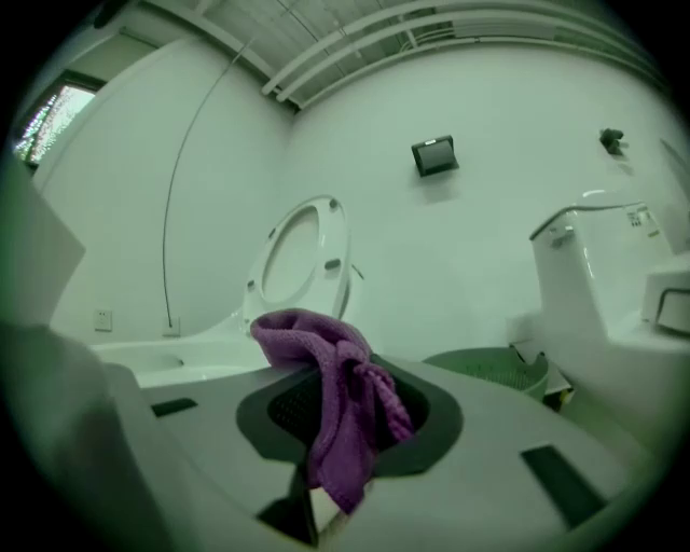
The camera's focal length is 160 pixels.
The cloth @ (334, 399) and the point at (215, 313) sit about 965 millimeters from each other.
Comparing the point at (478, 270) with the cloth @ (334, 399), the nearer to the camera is the cloth @ (334, 399).
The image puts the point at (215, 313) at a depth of 713 millimeters.
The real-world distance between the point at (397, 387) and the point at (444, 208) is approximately 687 millimeters.
